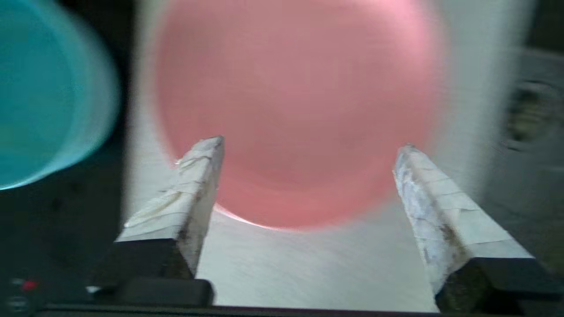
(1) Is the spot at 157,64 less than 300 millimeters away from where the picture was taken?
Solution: yes
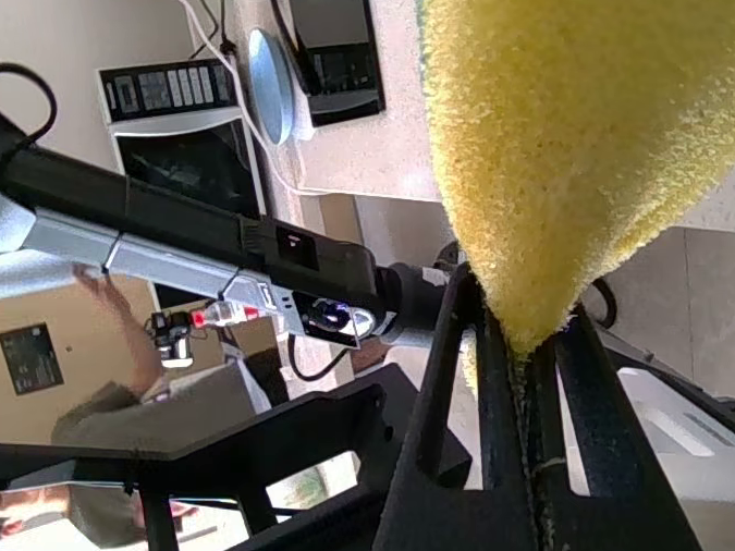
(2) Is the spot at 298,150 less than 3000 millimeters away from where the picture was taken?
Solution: yes
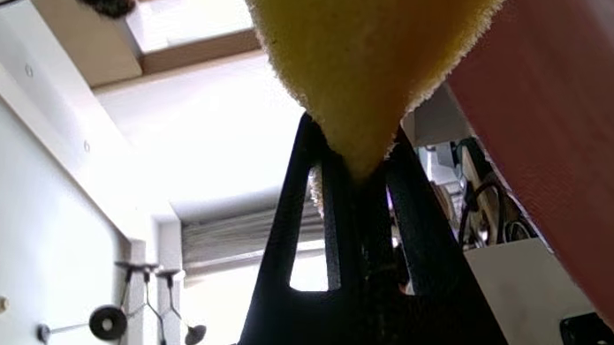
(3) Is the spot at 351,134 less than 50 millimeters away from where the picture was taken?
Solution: no
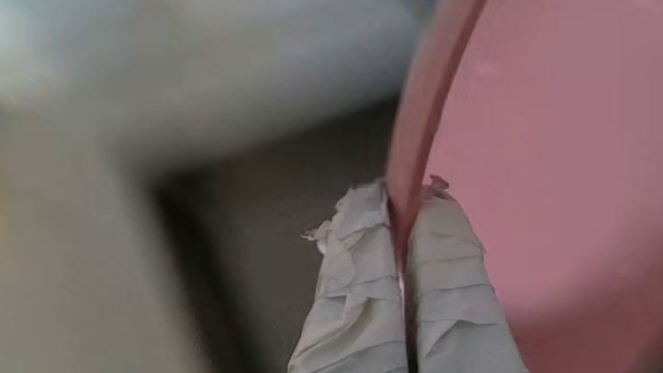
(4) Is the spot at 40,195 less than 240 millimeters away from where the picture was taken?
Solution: no
